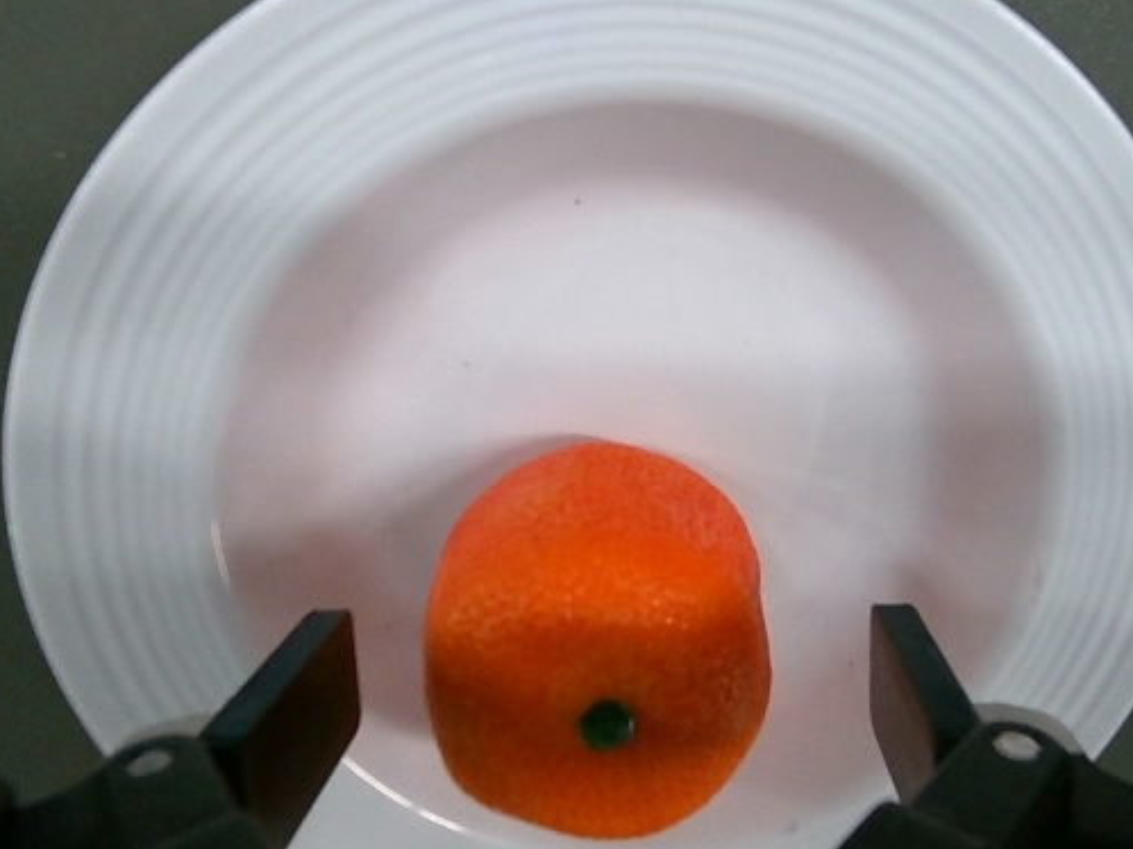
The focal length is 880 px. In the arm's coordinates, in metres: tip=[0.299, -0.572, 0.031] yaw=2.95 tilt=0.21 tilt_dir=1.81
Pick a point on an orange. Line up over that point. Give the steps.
Orange: at (598, 661)
Where the gripper would land: (616, 664)
Error right in the image ~ -0.003 m
Error up in the image ~ 0.019 m
Image right, in the arm's axes = (cos(yaw), sin(yaw)) = (cos(2.95), sin(2.95)) = (-0.982, 0.190)
Image up, in the arm's axes = (-sin(yaw), cos(yaw)) = (-0.190, -0.982)
Move = error right * image right + error up * image up = -0.003 * (-0.982, 0.190) + 0.019 * (-0.190, -0.982) = (-0.001, -0.019) m
New position = tip + move = (0.299, -0.572) + (-0.001, -0.019) = (0.298, -0.591) m
Distance to move = sqrt((-0.001)**2 + (-0.019)**2) = 0.019 m
Lined up to begin with (within 0.02 m)? 0.019 < 0.02, so yes
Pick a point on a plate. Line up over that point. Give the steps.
Plate: at (698, 175)
Where the gripper would land: (616, 664)
Error right in the image ~ 0.019 m
Error up in the image ~ 0.087 m
Image right, in the arm's axes = (cos(yaw), sin(yaw)) = (cos(2.95), sin(2.95)) = (-0.982, 0.190)
Image up, in the arm's axes = (-sin(yaw), cos(yaw)) = (-0.190, -0.982)
Move = error right * image right + error up * image up = 0.019 * (-0.982, 0.190) + 0.087 * (-0.190, -0.982) = (-0.035, -0.082) m
New position = tip + move = (0.299, -0.572) + (-0.035, -0.082) = (0.264, -0.654) m
Distance to move = sqrt((-0.035)**2 + (-0.082)**2) = 0.089 m
Lined up to begin with (within 0.02 m)? 0.089 >= 0.02, so no
